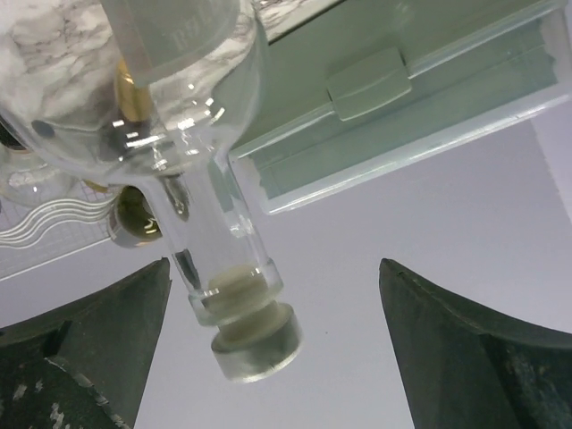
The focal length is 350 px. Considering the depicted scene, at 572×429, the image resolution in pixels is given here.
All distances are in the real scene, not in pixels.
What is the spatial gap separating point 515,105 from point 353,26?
0.21m

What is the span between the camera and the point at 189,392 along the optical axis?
0.70m

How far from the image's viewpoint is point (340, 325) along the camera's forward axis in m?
0.72

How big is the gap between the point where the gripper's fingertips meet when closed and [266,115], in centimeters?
35.3

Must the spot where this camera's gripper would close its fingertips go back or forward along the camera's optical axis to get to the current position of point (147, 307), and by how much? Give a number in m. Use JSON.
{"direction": "back", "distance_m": 0.029}

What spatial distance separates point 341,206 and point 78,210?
46.1 cm

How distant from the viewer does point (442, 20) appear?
1.251 feet

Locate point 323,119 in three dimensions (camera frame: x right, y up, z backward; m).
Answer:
(0.044, 0.126, -0.451)

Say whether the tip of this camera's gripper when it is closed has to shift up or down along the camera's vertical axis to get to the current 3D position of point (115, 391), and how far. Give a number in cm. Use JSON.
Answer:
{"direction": "down", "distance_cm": 3.0}

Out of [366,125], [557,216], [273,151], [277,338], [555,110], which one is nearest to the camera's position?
[277,338]

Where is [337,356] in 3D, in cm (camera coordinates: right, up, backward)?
(10.0, -28.6, -71.7)

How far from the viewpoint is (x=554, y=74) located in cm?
37.5

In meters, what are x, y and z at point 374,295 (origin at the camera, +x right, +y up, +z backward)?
(0.177, -0.161, -0.719)

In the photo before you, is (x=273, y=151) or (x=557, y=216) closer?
(x=273, y=151)

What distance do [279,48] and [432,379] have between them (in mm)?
445

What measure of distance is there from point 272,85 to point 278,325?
0.40m

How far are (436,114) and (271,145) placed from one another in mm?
214

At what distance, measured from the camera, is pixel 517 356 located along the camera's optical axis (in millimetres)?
56

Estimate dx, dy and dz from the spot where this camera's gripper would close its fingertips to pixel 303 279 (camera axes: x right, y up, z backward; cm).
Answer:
(3.5, -10.7, -56.3)

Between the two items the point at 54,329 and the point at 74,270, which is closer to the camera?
the point at 54,329

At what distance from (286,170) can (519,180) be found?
0.54 metres

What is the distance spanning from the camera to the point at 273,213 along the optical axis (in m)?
0.52

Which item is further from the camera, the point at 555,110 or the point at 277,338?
the point at 555,110

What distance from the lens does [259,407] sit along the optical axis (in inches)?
28.03

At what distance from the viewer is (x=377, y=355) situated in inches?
28.33

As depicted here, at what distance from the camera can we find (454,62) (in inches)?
15.54

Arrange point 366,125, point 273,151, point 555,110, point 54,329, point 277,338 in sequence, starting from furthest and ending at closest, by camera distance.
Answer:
1. point 555,110
2. point 273,151
3. point 366,125
4. point 277,338
5. point 54,329
